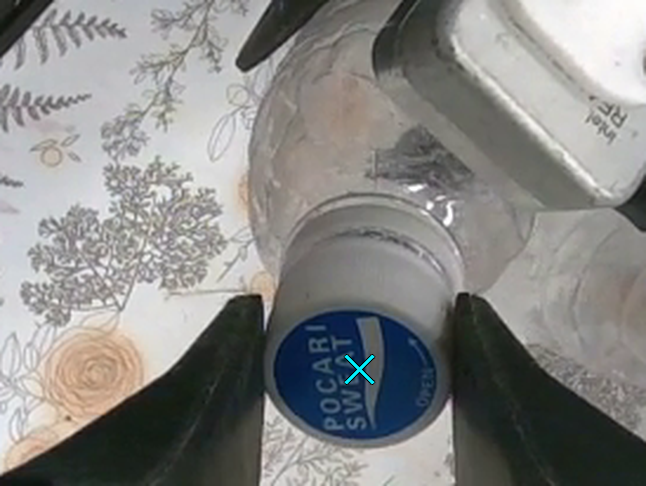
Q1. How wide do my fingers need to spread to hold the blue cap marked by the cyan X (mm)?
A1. 26mm

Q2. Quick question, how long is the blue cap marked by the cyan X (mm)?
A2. 39mm

